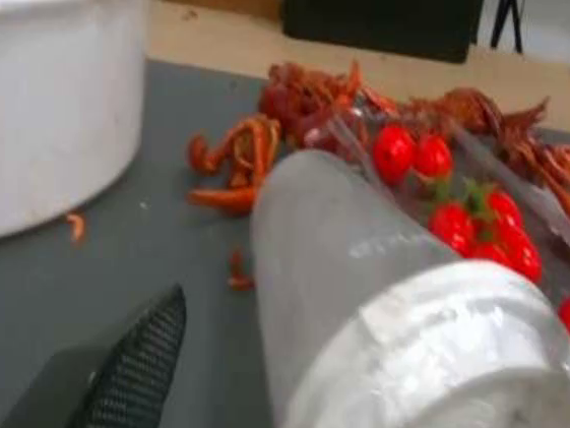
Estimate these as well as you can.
> Report the depth value at pixel (x=339, y=200). Use mm.
It's about 181 millimeters away.
> Seen from the camera, which is farther off, pixel (x=163, y=360) or pixel (x=138, y=219)?
Pixel (x=138, y=219) is further away.
> So how far away from us is pixel (x=213, y=329) in this picture? Use mm.
That's 228 millimeters.
> How far does the camera sit from pixel (x=135, y=142)? Use mm.
It's roughly 307 millimeters from the lens.
> Find the real distance, not the image one, between pixel (x=507, y=381) and pixel (x=475, y=279). Use mm.
I get 18 millimeters.
> How far away does pixel (x=507, y=381) sit from the point where this was shot? Use mm.
About 102 millimeters.
> How far off is pixel (x=475, y=279) from whoever took this picture? Use mm.
About 108 millimeters.
> Could you work out the distance between pixel (x=213, y=329) and pixel (x=138, y=219)? Use mm.
It comes to 87 millimeters.
